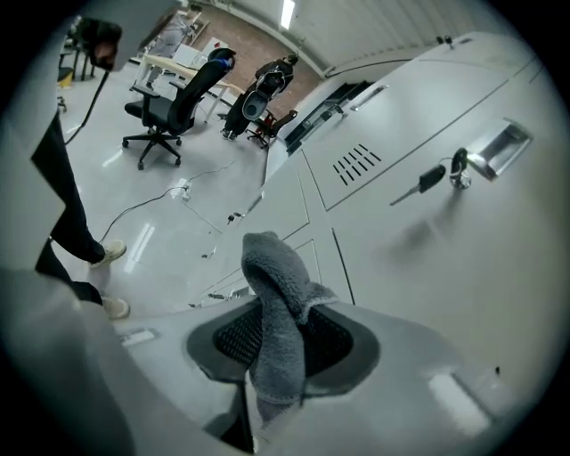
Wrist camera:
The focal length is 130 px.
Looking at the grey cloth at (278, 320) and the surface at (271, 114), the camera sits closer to the grey cloth at (278, 320).
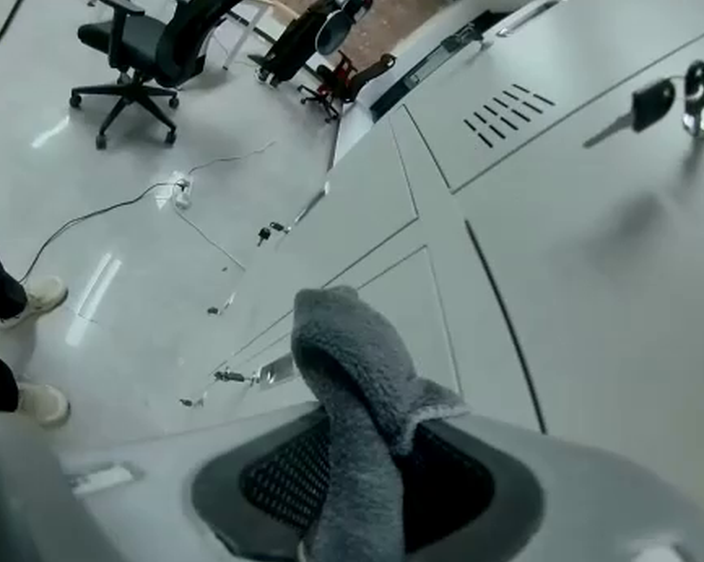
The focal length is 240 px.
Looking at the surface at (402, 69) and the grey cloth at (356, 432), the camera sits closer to the grey cloth at (356, 432).
